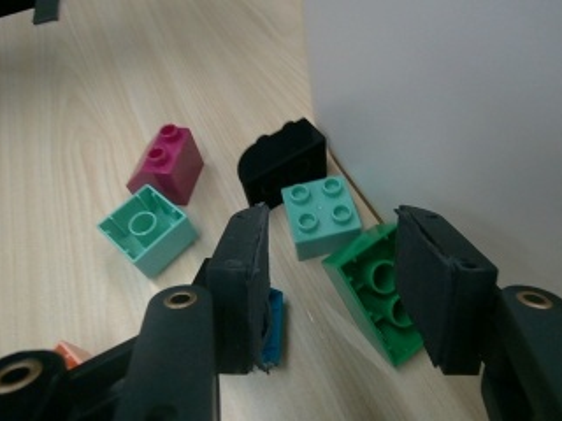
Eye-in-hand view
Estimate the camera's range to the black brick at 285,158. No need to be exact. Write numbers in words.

Eighteen centimetres

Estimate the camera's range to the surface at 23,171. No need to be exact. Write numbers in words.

Twenty-four centimetres

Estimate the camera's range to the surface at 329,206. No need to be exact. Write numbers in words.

Eighteen centimetres

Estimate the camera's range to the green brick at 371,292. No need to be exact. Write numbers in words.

Fifteen centimetres

